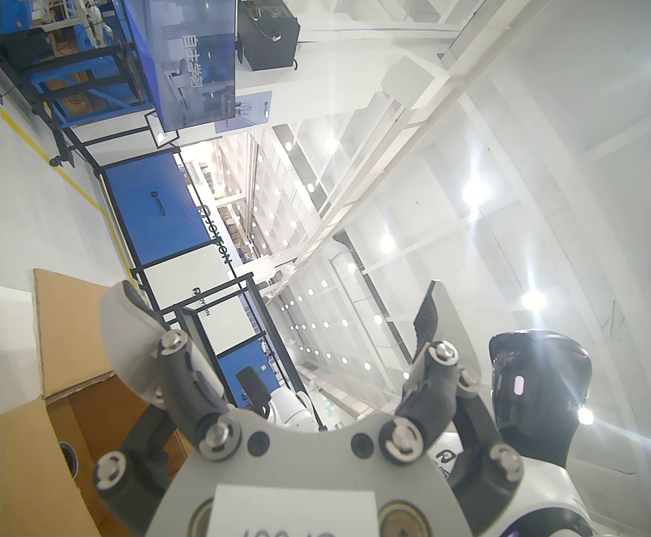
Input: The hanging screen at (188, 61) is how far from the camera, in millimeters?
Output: around 2051 millimeters
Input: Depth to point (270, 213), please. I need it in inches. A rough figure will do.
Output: around 272 inches
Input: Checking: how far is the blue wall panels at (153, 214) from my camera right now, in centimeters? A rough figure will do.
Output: around 301 centimeters
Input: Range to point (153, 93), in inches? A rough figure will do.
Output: around 84 inches
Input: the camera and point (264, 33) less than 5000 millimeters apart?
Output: yes
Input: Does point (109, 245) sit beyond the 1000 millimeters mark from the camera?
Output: yes
